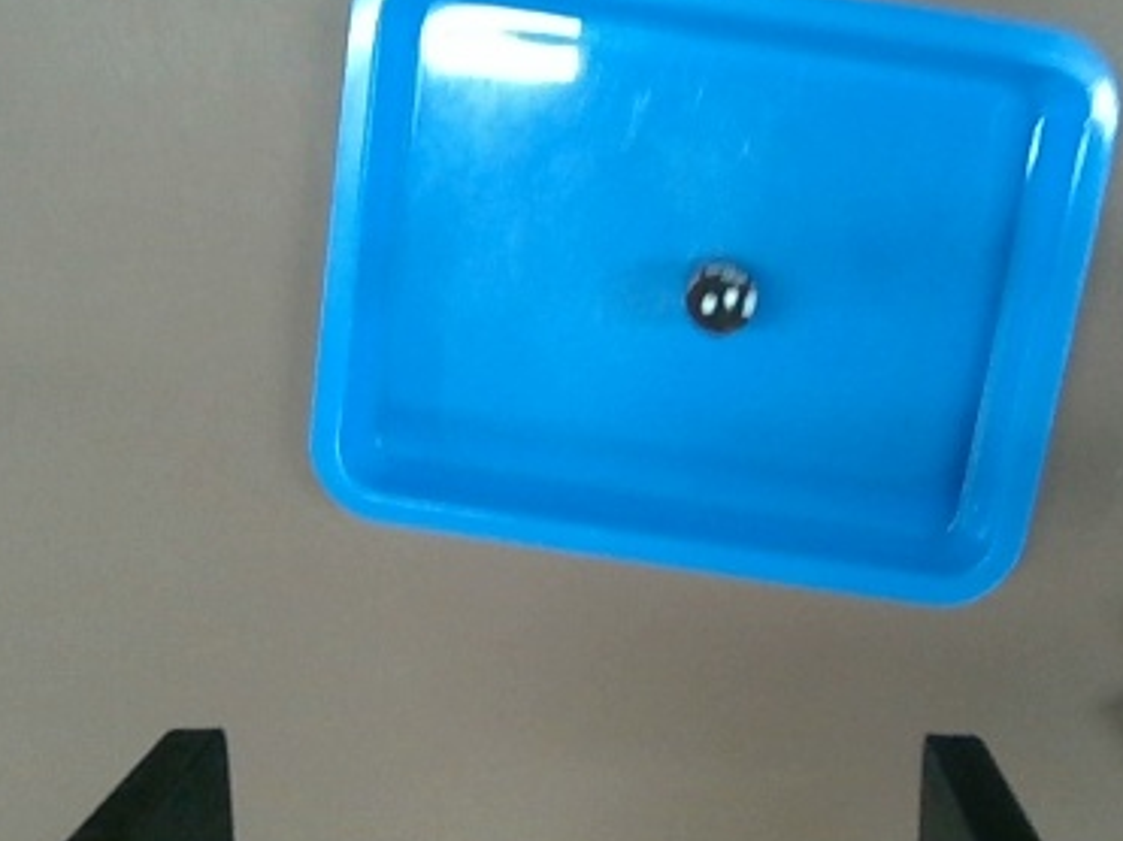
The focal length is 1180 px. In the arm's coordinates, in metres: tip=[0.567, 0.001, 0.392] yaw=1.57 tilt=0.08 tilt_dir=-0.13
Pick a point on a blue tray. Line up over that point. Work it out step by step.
Blue tray: at (709, 264)
Where the gripper would land: (635, 346)
Offset right in the picture ≈ 0.036 m
Offset up in the picture ≈ 0.038 m
Picture right, in the arm's axes = (cos(yaw), sin(yaw)) = (cos(1.57), sin(1.57)) = (0.001, 1.000)
Picture up, in the arm's axes = (-sin(yaw), cos(yaw)) = (-1.000, 0.001)
Move = offset right × picture right + offset up × picture up = 0.036 × (0.001, 1.000) + 0.038 × (-1.000, 0.001) = (-0.038, 0.036) m
Goal = tip + move = (0.567, 0.001) + (-0.038, 0.036) = (0.529, 0.037) m
Distance to move = √((-0.038)² + 0.036²) = 0.052 m
Already lined up (within 0.02 m)? 0.052 ≥ 0.02, so no
